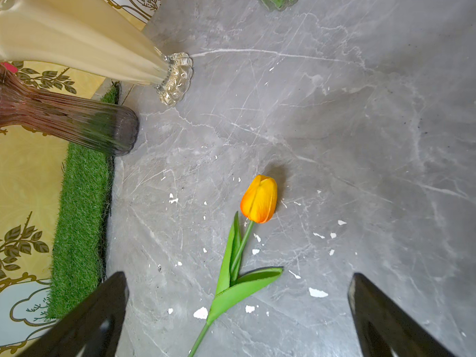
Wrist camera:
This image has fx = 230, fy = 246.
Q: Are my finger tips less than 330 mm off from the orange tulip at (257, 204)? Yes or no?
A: yes
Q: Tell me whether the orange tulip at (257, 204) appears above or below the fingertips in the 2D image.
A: above
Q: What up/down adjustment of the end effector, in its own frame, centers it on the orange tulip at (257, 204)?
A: 56 mm down
